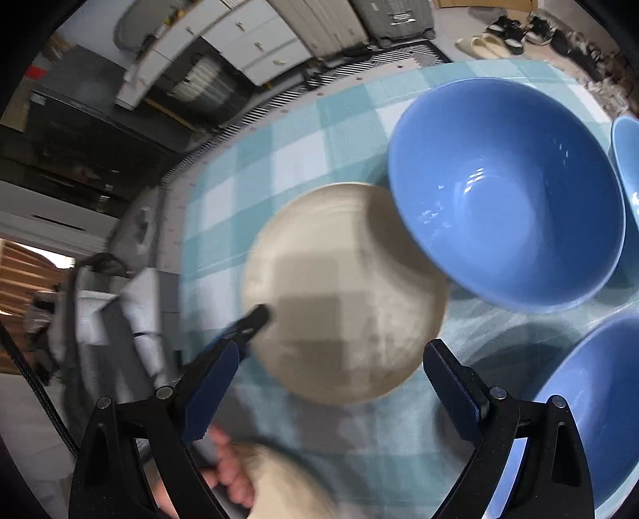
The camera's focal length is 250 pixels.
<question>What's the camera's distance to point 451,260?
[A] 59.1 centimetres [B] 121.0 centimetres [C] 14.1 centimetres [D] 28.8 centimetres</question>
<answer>[C]</answer>
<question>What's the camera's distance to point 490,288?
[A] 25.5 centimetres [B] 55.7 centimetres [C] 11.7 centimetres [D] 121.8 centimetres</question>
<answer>[C]</answer>
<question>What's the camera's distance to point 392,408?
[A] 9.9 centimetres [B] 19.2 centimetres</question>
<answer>[B]</answer>
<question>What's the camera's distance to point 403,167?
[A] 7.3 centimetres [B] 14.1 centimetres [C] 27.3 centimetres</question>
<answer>[B]</answer>
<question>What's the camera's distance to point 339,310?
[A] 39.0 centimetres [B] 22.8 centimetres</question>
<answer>[B]</answer>
